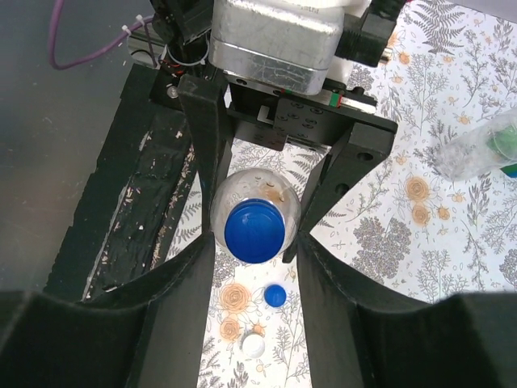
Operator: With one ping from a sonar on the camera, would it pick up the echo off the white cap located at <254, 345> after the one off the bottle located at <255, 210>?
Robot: Yes
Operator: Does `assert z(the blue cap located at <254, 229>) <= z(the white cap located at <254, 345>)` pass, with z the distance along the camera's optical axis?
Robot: Yes
